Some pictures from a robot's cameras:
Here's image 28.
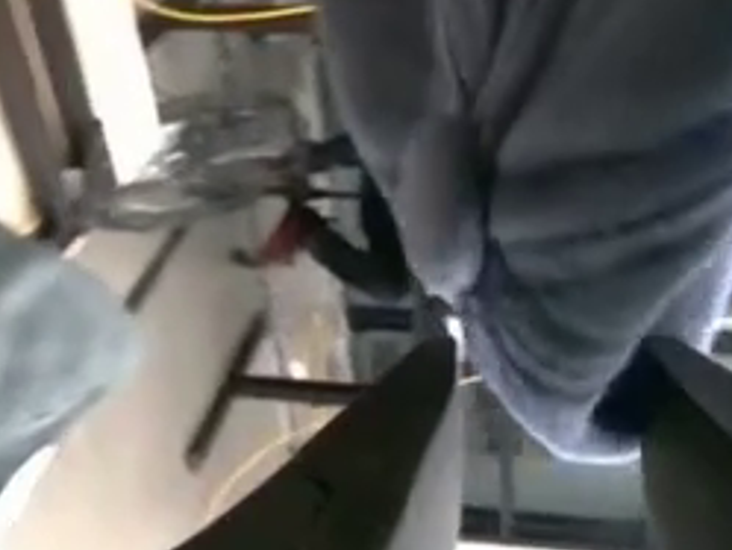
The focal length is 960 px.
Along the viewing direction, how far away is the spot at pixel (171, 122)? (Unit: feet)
6.8 feet.
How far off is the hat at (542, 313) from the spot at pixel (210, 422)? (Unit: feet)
10.5 feet.
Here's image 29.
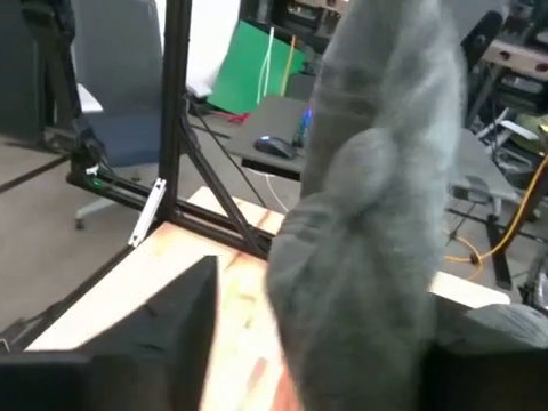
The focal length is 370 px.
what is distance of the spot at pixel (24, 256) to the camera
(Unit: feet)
5.7 feet.
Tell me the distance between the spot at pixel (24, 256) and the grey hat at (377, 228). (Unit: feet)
6.9 feet.
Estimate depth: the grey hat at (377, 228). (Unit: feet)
0.2 feet.
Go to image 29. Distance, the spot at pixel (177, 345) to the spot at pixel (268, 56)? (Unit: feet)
11.3 feet.
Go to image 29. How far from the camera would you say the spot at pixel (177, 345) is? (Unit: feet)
0.2 feet.
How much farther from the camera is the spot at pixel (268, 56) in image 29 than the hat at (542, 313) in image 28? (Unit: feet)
10.3 feet.
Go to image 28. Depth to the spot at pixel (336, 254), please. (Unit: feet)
10.7 feet.
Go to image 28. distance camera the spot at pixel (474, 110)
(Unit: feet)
0.3 feet.
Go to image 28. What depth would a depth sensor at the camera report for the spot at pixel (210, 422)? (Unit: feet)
10.6 feet.
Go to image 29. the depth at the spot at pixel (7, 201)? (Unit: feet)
6.7 feet.
